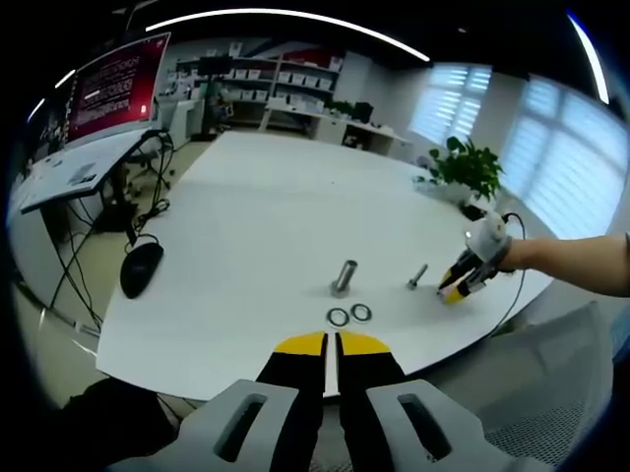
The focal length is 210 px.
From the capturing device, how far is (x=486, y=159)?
2.541ft

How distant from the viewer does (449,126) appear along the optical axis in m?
2.862

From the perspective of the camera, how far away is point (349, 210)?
1.843 ft

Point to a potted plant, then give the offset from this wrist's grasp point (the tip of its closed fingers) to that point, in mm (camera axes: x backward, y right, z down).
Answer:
(467,167), offset (-666, 669, -396)

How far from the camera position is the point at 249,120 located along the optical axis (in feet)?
14.160

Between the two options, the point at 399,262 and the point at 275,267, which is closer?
the point at 275,267

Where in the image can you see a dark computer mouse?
(141,267)

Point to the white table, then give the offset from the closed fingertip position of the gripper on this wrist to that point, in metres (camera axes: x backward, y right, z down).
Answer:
(266,206), offset (-0.355, -0.143, -0.129)

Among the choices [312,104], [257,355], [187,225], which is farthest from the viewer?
[312,104]

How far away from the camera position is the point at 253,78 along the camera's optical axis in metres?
3.716

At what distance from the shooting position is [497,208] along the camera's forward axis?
912 millimetres

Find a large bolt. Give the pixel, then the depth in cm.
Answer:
(344, 276), 31.5 cm

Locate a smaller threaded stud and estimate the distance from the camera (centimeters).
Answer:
[417,276], 37.1 centimeters

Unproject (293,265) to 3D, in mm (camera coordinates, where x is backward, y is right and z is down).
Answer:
(-363, -59, 44)

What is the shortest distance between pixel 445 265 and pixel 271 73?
5505mm

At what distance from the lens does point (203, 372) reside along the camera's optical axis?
0.183 m

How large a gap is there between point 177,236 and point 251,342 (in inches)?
10.14

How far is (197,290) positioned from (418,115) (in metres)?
4.764

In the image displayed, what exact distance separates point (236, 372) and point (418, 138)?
453.6 centimetres

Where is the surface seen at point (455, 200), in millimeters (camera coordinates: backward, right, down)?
(-929, 666, -208)

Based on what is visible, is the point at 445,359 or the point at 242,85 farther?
the point at 242,85

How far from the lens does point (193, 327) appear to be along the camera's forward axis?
0.222m
